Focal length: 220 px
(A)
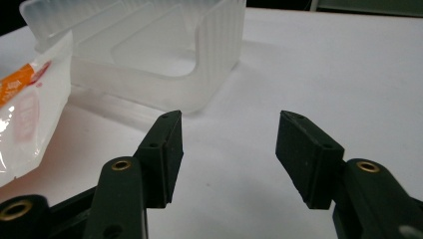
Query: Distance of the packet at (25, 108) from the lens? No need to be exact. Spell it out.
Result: one hundred sixty-eight millimetres
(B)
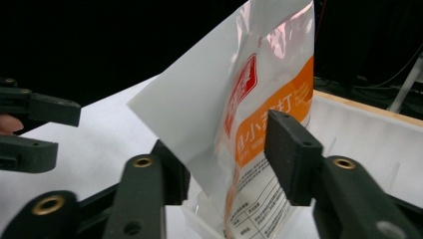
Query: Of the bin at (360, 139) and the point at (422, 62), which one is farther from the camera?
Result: the point at (422, 62)
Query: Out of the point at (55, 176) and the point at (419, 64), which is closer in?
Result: the point at (55, 176)
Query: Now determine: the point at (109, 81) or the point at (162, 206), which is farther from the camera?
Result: the point at (109, 81)
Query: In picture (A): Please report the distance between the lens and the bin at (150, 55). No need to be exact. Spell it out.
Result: two hundred forty-six millimetres
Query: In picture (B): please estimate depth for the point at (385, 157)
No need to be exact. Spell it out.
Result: one hundred seventy-four millimetres
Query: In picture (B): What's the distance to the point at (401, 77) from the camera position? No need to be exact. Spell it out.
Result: one thousand four hundred seventy-nine millimetres
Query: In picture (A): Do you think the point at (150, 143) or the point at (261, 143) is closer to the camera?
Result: the point at (150, 143)
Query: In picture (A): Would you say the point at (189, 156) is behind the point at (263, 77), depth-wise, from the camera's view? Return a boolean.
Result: false
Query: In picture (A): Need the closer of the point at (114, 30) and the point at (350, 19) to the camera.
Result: the point at (114, 30)
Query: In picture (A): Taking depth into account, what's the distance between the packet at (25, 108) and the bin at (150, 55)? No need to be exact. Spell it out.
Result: one hundred twenty-seven millimetres
